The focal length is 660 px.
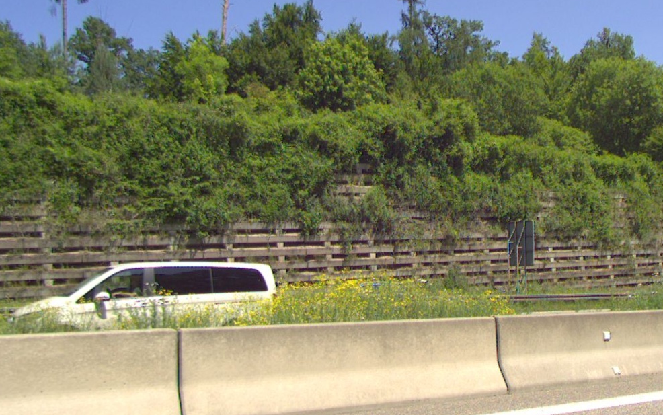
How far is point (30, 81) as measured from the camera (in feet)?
92.1

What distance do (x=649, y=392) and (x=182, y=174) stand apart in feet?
83.3

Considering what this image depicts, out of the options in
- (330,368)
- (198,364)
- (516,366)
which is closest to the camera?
(198,364)

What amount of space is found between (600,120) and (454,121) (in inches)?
833

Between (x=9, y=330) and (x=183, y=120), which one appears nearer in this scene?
(x=9, y=330)

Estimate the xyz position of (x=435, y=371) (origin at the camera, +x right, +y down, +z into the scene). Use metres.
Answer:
(1.10, 1.66, 6.79)

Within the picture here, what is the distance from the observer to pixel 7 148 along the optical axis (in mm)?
27045

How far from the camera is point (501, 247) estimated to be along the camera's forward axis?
3640cm

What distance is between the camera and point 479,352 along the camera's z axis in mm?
7120

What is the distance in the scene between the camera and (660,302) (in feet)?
32.8

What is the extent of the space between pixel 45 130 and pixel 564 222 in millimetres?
27728

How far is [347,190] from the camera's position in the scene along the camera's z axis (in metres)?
33.5

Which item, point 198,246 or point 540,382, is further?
point 198,246

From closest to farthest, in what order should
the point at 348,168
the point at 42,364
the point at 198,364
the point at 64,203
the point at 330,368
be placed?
the point at 42,364 → the point at 198,364 → the point at 330,368 → the point at 64,203 → the point at 348,168

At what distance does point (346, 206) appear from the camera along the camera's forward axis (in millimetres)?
32559

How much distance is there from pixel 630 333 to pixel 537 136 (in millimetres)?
40439

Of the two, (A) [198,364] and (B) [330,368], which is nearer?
(A) [198,364]

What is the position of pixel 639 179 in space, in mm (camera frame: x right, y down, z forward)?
(20547, -1827, 42702)

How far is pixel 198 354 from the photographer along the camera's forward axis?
19.2 feet

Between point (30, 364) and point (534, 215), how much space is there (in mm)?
35978

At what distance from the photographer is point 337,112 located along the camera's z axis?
113 feet

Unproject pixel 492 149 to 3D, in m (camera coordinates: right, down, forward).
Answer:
(9.50, -3.25, 38.53)

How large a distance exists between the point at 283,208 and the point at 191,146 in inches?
190
